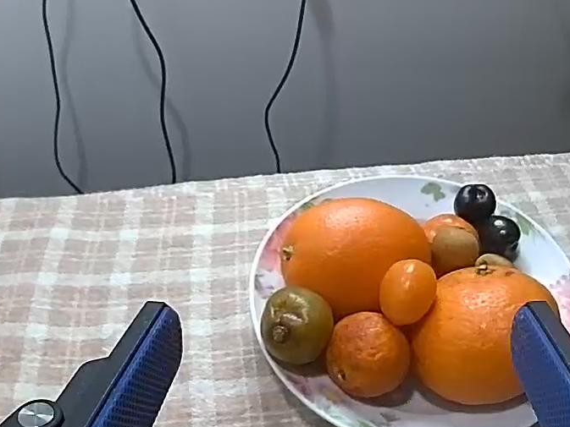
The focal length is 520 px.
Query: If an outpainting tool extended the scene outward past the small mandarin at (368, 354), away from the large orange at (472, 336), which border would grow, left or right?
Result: left
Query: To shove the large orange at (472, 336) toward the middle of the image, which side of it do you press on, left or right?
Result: right
